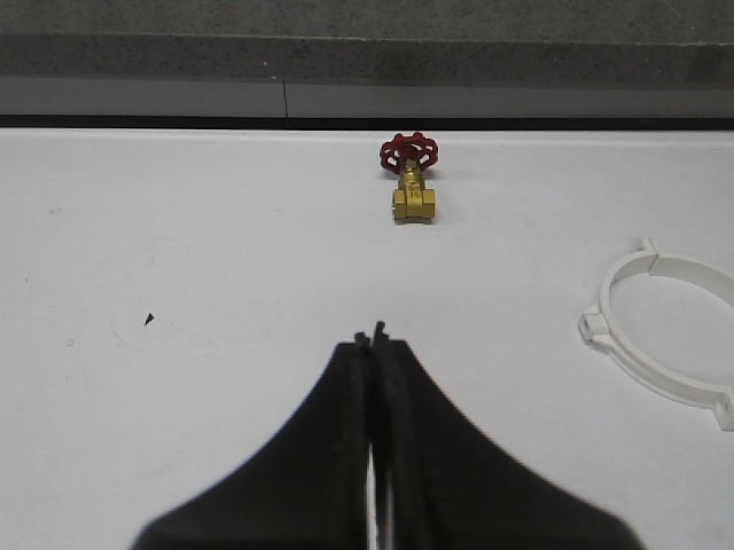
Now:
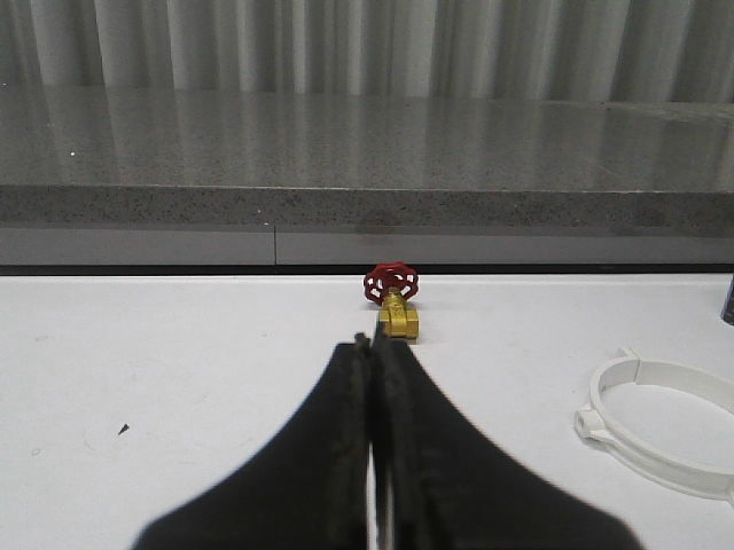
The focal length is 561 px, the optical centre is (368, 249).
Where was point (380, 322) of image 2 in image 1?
[395, 204]
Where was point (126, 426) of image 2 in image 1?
[151, 316]
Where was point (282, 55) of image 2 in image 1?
out of view
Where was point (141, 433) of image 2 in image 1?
[166, 324]
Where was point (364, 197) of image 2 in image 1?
[382, 49]
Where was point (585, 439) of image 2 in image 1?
[587, 340]
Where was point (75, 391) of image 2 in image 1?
[97, 275]
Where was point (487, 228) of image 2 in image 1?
[520, 83]
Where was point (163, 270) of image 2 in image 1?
[168, 122]
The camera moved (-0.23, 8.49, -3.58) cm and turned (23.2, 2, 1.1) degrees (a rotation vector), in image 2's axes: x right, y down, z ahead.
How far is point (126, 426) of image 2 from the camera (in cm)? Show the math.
Same point in image 1: (151, 316)
Lens distortion: small
Corrected for the turn = (151, 316) rotated by (-23.2, -2, -1.1) degrees = (97, 582)
Shift in y = 582 − 426 = 156 px
Pixels from centre = 582 − 249 = 333 px
Depth = (focal length × move down − pixels from centre × move ahead) / shift = (561 × 8.49 − 333 × (-3.58)) / 156 = (4762.89 − (-1192.14)) / 156 = 5955.03 / 156 = 38.2 cm
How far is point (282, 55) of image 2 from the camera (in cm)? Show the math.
Same point in image 1: out of view, so can't triangulate
Depth by eye ≈ 107.9 cm
